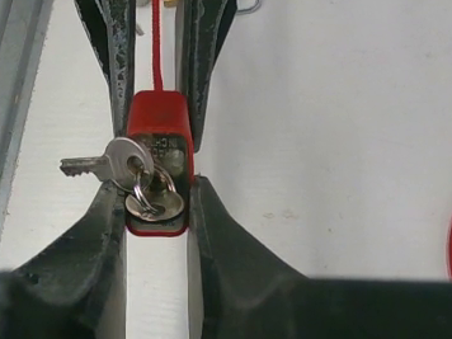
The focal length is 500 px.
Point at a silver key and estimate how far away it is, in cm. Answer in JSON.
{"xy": [126, 158], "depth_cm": 12.6}
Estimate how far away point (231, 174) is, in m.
0.350
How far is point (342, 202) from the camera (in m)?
0.331
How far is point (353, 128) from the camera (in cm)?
35.1
